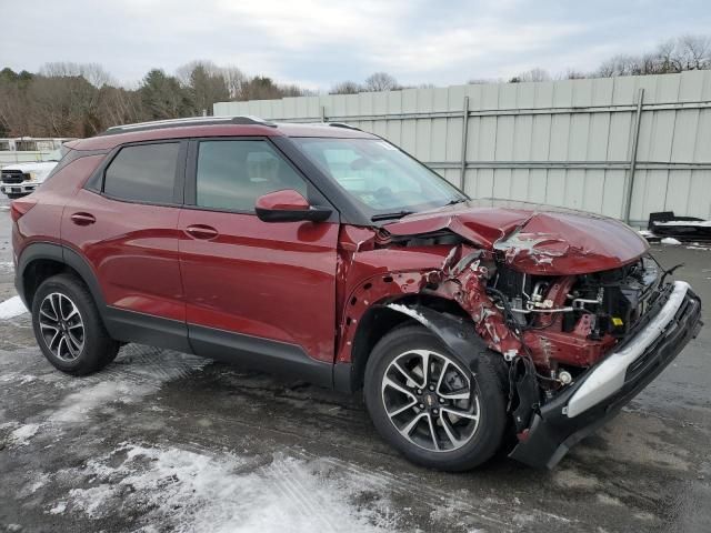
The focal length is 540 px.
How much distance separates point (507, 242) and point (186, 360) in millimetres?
3053

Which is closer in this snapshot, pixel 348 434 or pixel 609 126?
pixel 348 434

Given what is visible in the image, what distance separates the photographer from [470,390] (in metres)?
2.63

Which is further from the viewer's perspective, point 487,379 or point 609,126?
point 609,126

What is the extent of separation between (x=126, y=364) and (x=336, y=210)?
8.63 feet

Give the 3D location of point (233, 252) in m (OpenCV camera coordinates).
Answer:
(-0.72, -0.08, 3.21)

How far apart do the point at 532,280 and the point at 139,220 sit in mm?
2552

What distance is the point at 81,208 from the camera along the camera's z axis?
12.9ft

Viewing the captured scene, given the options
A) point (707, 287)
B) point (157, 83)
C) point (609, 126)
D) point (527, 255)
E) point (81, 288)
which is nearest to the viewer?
point (527, 255)

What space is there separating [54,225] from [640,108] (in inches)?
385

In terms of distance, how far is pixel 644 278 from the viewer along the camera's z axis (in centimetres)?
303

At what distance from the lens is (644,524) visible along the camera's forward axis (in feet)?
7.86

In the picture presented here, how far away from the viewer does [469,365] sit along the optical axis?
2518 millimetres

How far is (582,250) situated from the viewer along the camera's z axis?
8.21 ft

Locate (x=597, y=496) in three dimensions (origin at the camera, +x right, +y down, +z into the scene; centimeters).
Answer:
(116, 111, 260)

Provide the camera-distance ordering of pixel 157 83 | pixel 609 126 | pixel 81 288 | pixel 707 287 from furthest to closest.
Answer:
1. pixel 157 83
2. pixel 609 126
3. pixel 707 287
4. pixel 81 288

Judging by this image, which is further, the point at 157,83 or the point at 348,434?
the point at 157,83

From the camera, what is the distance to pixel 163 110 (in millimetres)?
58812

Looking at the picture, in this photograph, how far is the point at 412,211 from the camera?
10.6ft

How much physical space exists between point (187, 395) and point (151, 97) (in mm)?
64832

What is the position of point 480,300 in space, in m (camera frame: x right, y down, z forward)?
(0.59, 0.16, 2.55)

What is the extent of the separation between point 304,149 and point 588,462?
93.4 inches

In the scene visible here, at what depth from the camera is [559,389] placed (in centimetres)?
244
